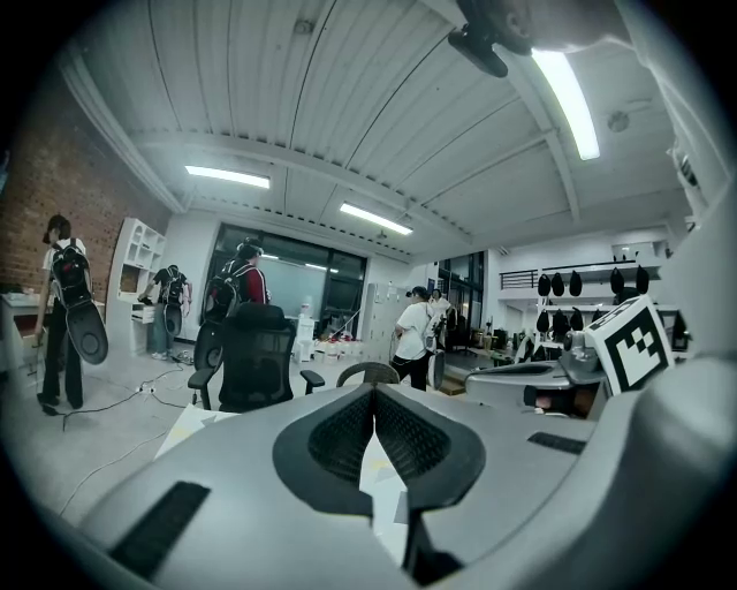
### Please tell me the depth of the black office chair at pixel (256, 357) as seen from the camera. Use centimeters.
97.2 cm.

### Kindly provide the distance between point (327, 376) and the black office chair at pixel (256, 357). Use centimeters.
185.0 cm.

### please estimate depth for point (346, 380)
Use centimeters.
143.4 cm.

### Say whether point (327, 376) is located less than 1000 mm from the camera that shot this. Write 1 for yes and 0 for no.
0

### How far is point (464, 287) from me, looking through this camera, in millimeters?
4572 mm.

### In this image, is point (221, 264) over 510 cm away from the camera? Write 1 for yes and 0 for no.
0

